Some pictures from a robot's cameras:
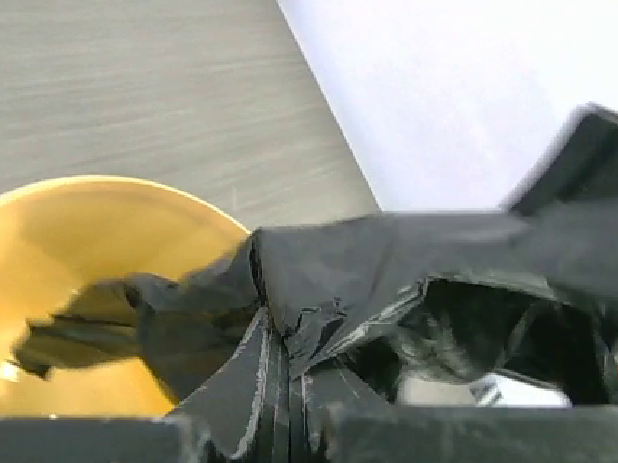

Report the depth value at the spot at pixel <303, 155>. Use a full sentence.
In camera coordinates, the spot at pixel <303, 155> has a depth of 76.0 cm.
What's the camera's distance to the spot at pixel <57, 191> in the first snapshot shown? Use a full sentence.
From the look of it, the spot at pixel <57, 191> in the first snapshot shown is 28.0 cm from the camera.
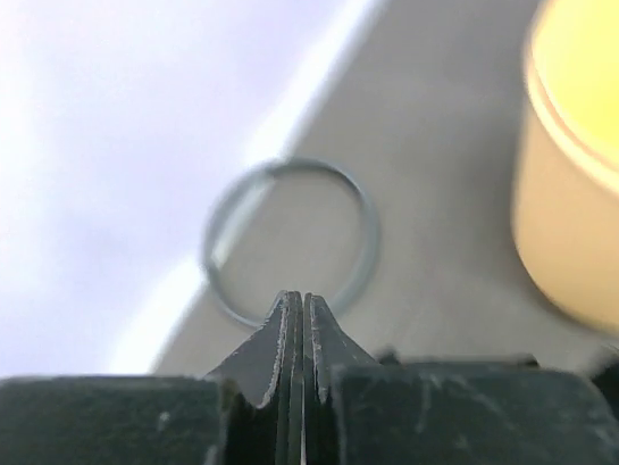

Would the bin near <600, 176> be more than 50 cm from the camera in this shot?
no
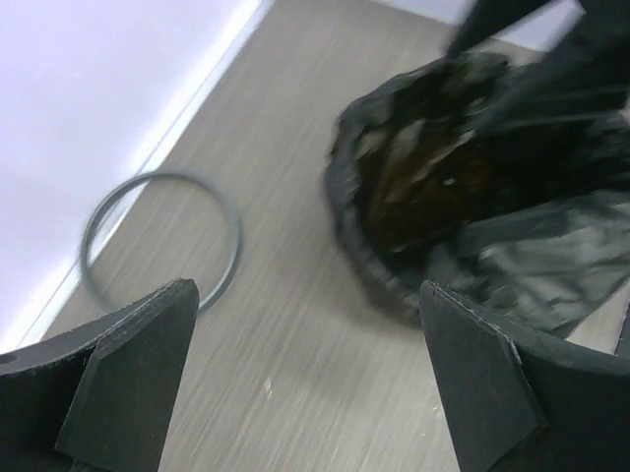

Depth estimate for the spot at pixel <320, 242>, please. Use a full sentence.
The range from the camera to the spot at pixel <320, 242> is 56.7 cm.
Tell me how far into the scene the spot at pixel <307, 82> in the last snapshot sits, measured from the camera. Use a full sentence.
The camera is separated from the spot at pixel <307, 82> in the last snapshot by 66.0 cm.
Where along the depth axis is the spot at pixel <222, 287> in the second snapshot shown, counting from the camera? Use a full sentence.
The image puts the spot at pixel <222, 287> in the second snapshot shown at a depth of 60.4 cm.
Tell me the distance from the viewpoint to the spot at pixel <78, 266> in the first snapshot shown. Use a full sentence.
The scene depth at the spot at pixel <78, 266> in the first snapshot shown is 36.3 cm.
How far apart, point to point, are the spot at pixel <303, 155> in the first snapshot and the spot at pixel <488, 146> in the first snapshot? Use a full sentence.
Taking depth into account, the spot at pixel <303, 155> in the first snapshot and the spot at pixel <488, 146> in the first snapshot are 24.4 cm apart.
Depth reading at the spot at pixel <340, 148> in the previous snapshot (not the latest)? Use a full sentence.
The spot at pixel <340, 148> in the previous snapshot (not the latest) appears at a camera distance of 62.6 cm.
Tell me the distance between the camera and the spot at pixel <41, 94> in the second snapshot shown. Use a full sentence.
From the lens, the spot at pixel <41, 94> in the second snapshot shown is about 41.4 cm away.
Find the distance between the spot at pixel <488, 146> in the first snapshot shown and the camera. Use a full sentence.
The spot at pixel <488, 146> in the first snapshot shown sits 75.6 cm from the camera.
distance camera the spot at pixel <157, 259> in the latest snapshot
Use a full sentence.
Along the camera's viewing axis, the spot at pixel <157, 259> in the latest snapshot is 57.8 cm out.
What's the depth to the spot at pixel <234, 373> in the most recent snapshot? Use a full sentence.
Relative to the camera, the spot at pixel <234, 373> in the most recent snapshot sits at a depth of 51.8 cm.
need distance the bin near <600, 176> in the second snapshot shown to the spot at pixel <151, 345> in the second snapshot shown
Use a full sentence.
The bin near <600, 176> in the second snapshot shown and the spot at pixel <151, 345> in the second snapshot shown are 55.4 cm apart.
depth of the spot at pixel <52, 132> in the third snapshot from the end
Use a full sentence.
Looking through the camera, the spot at pixel <52, 132> in the third snapshot from the end is about 54.8 cm away.
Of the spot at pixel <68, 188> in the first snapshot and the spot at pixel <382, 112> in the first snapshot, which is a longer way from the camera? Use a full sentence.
Of the spot at pixel <68, 188> in the first snapshot and the spot at pixel <382, 112> in the first snapshot, the camera is farther from the spot at pixel <382, 112> in the first snapshot.
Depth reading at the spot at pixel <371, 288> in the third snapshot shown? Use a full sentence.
Looking through the camera, the spot at pixel <371, 288> in the third snapshot shown is about 30.9 cm away.
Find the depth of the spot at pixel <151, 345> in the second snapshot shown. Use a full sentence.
The depth of the spot at pixel <151, 345> in the second snapshot shown is 60.7 cm.
